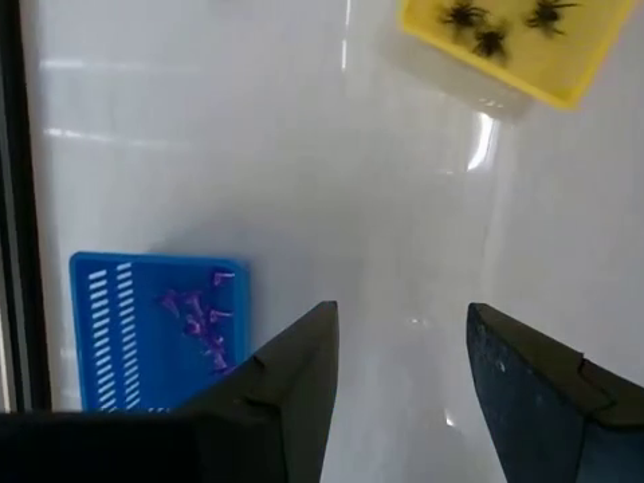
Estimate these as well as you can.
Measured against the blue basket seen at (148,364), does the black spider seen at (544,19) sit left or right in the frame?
right

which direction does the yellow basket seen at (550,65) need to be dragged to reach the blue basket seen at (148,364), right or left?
left

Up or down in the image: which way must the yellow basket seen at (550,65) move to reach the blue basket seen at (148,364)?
down

